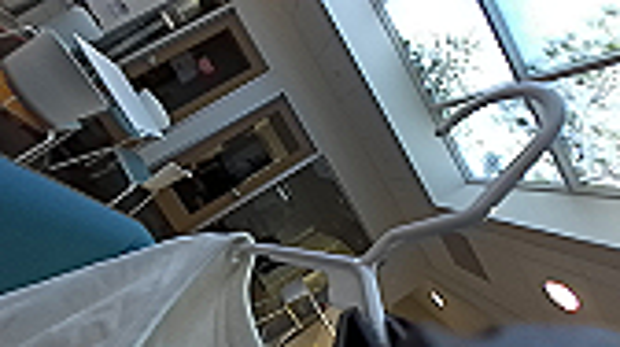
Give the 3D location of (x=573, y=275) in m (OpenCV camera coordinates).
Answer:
(2.003, 0.691, 2.452)

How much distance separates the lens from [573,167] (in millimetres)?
2638

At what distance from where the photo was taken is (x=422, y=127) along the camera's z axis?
398.5 cm

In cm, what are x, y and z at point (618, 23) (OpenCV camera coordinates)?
(186.6, -94.8, 196.2)

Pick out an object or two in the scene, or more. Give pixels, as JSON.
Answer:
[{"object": "sofa", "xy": [57, 230]}, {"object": "garment", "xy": [138, 297]}, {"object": "hanger", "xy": [488, 197]}]

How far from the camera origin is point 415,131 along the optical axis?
397.1cm

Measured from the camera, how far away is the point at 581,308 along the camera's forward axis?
2.520 m

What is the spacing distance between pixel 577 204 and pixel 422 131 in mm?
1773

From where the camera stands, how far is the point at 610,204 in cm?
237.3

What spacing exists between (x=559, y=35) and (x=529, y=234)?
1.508 meters

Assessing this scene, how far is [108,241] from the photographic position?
3.303 feet

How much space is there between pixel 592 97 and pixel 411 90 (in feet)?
6.270

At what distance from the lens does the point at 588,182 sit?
258.5cm

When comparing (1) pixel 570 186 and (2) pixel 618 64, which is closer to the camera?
(2) pixel 618 64

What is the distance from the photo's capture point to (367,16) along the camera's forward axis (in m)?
3.940

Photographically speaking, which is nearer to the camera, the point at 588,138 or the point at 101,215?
the point at 101,215

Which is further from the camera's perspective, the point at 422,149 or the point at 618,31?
the point at 422,149

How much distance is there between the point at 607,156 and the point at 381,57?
2.412 meters
